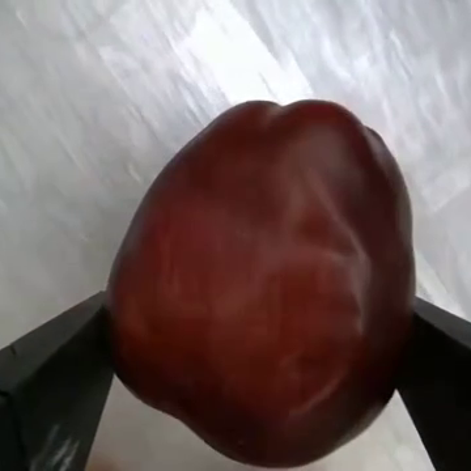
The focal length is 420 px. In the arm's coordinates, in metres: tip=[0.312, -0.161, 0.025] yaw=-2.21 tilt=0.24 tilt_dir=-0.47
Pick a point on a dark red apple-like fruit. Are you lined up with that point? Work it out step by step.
Dark red apple-like fruit: pixel (263, 274)
Spot straight below the gripper: (248, 310)
Offset right in the picture ~ 0.001 m
Offset up in the picture ~ 0.016 m
Picture right, in the arm's axes = (cos(yaw), sin(yaw)) = (cos(-2.21), sin(-2.21)) = (-0.597, -0.803)
Picture up, in the arm's axes = (-sin(yaw), cos(yaw)) = (0.803, -0.597)
Move = offset right * picture right + offset up * picture up = 0.001 * (-0.597, -0.803) + 0.016 * (0.803, -0.597) = (0.012, -0.010) m
New position = tip + move = (0.312, -0.161) + (0.012, -0.010) = (0.324, -0.171) m
Distance to move = sqrt(0.012**2 + (-0.010)**2) = 0.016 m
Lined up (within 0.02 m)? 0.016 < 0.02, so yes
